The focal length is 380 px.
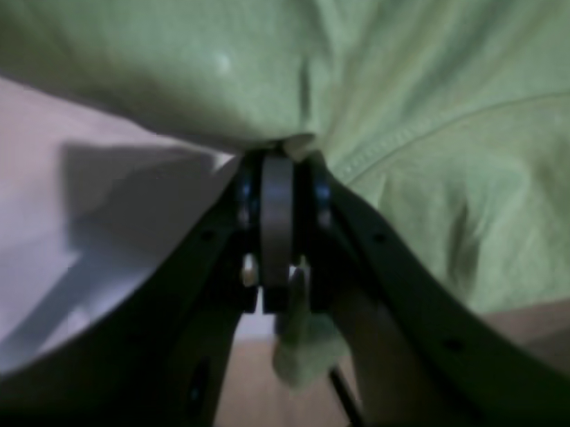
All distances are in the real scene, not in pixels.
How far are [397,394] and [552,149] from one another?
14.0 centimetres

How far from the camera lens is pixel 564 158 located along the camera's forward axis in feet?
0.515

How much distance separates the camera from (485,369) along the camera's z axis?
0.052 metres

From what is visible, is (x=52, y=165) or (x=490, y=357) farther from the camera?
(x=52, y=165)

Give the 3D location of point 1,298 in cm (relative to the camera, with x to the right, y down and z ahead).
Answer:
(-8.2, 2.5, 11.1)

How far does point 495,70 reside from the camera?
133mm

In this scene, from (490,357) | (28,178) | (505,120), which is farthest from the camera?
(505,120)

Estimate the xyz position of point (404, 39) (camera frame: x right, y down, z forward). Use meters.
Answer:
(0.038, -0.055, 0.118)

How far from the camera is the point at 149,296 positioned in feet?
0.214

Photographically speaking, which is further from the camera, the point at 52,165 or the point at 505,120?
the point at 505,120

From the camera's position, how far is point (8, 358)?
0.391 ft

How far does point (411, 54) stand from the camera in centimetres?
12.1

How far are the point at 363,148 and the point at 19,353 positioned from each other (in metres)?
0.129

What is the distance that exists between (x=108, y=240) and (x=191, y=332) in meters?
0.065

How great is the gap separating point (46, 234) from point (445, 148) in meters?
0.134

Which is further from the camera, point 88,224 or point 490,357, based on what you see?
point 88,224

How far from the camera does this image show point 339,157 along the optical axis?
12.8 centimetres

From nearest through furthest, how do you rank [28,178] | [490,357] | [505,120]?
1. [490,357]
2. [28,178]
3. [505,120]

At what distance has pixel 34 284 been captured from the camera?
112mm

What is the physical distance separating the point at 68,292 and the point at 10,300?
0.015m

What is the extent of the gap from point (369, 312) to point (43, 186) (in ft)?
0.303

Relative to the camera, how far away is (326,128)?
122 millimetres

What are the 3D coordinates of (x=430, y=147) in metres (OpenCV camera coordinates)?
(0.053, -0.024, 0.136)
